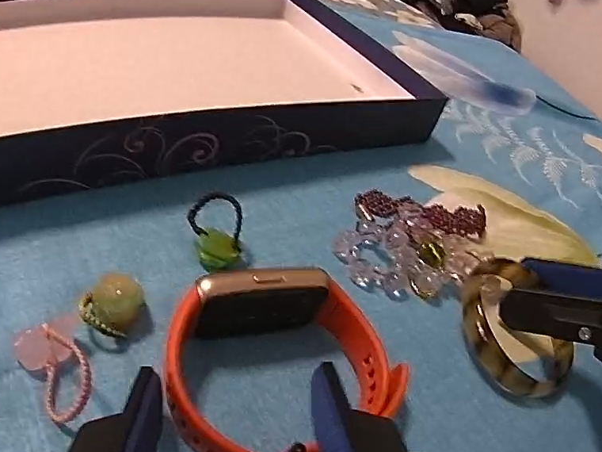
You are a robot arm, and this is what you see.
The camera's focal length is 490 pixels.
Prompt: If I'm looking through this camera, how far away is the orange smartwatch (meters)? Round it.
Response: Maybe 0.14 metres.

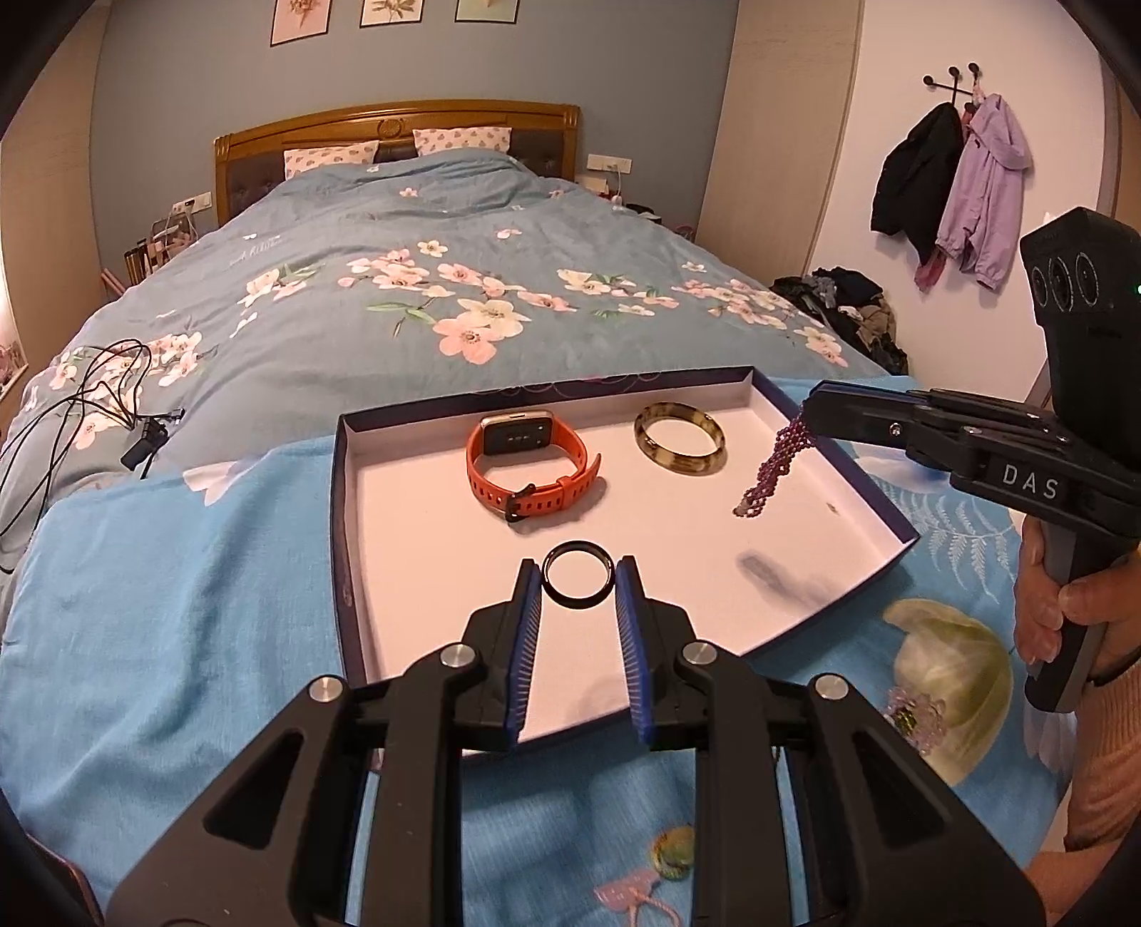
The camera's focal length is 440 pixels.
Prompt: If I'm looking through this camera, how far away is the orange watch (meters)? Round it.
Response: Maybe 0.25 metres.

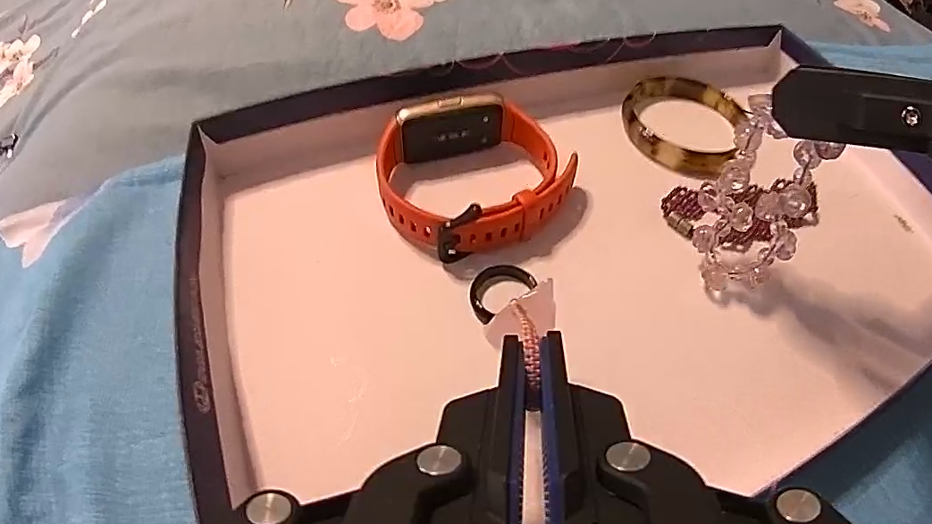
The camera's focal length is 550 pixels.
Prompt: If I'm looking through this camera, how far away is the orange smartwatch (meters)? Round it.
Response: Maybe 0.21 metres.

